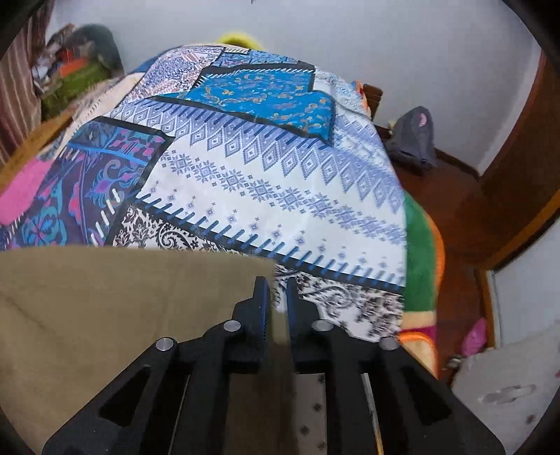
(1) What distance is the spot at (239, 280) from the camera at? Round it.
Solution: 14 centimeters or so.
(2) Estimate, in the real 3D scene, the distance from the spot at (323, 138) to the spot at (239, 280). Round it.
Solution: approx 18 centimeters
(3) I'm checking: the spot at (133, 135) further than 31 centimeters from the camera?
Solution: no
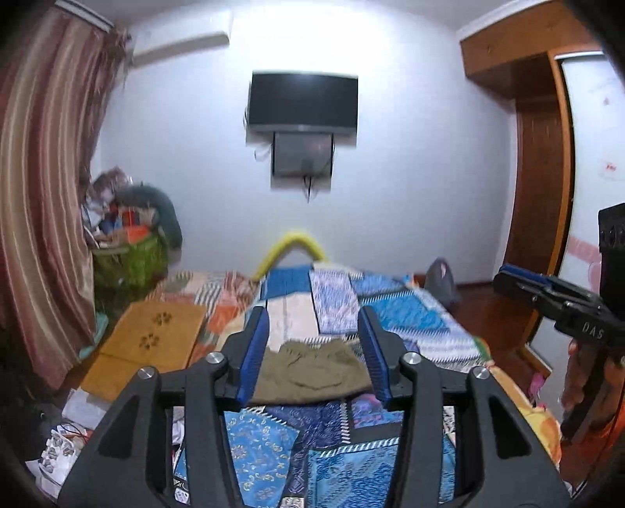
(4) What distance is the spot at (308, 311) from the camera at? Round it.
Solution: 79 centimeters or so.
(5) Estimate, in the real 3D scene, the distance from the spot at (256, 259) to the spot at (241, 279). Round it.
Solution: approx 62 centimeters
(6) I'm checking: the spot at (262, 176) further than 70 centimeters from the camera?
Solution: yes
